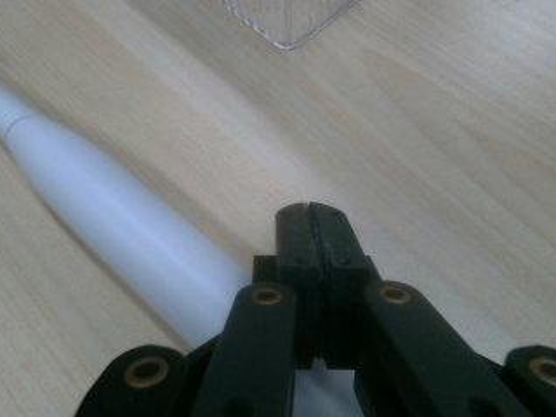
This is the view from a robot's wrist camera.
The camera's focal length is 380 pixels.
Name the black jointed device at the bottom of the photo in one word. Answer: Gripper
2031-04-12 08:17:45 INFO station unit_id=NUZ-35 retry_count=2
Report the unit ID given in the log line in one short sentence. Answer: The unit ID is NUZ-35.
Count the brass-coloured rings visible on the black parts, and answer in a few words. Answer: Four rings
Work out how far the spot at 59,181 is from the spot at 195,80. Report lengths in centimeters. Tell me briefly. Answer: Straight line: 6.3cm.
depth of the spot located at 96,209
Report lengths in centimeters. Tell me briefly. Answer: Its depth is about 12.4cm.
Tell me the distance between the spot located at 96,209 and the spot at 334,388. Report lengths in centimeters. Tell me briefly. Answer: That's roughly 9.2cm.
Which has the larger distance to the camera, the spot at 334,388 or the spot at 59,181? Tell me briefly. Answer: The spot at 59,181, by depth.
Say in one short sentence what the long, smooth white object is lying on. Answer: The long white object is lying on a surface with a light wood grain.
